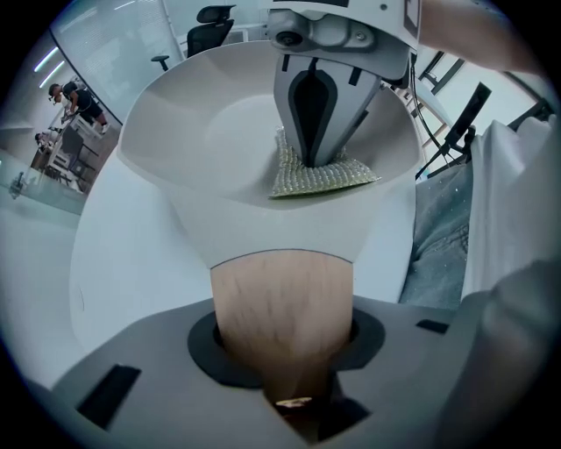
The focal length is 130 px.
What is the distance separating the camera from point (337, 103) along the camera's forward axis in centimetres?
7.7

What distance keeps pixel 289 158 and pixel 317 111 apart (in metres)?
0.057

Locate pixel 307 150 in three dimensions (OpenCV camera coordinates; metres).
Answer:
(0.025, -0.073, 0.122)

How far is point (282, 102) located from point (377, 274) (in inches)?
9.31

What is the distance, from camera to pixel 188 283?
0.418 ft

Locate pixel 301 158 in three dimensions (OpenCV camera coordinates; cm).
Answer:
(2.0, -6.9, 13.3)

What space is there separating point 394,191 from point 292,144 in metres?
0.172

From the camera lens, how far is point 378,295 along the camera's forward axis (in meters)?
0.149

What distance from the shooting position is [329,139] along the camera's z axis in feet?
0.331

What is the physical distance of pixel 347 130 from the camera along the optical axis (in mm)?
87

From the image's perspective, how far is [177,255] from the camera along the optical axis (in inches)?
5.21

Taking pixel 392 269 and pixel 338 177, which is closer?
pixel 338 177

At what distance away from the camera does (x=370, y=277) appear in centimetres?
15.1

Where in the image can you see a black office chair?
(213,17)

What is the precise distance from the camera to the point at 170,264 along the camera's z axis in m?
0.129

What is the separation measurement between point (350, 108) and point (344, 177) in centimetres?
5.7

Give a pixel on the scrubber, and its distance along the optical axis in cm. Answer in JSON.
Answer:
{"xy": [321, 176], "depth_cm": 11.4}

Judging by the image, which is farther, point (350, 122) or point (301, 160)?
point (301, 160)
